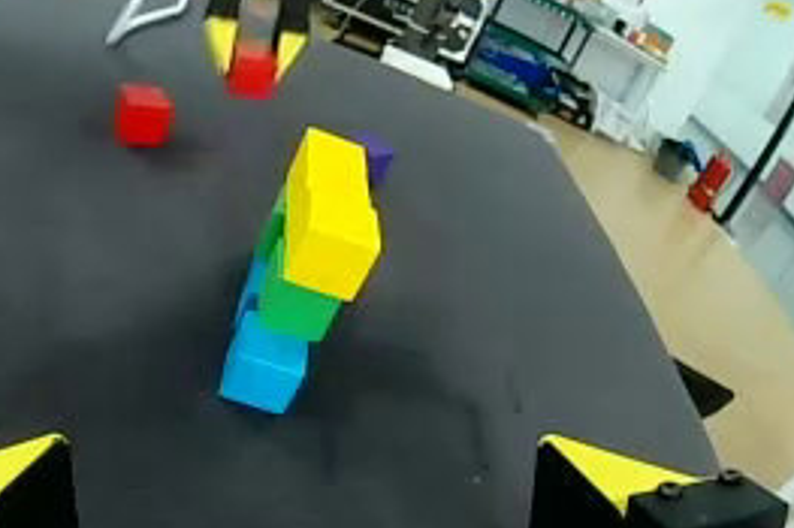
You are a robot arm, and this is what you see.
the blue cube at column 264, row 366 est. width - 3.1 centimetres
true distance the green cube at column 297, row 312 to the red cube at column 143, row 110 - 20.8 centimetres
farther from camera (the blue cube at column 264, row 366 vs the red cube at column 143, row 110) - the red cube
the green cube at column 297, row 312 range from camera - 26.8 centimetres
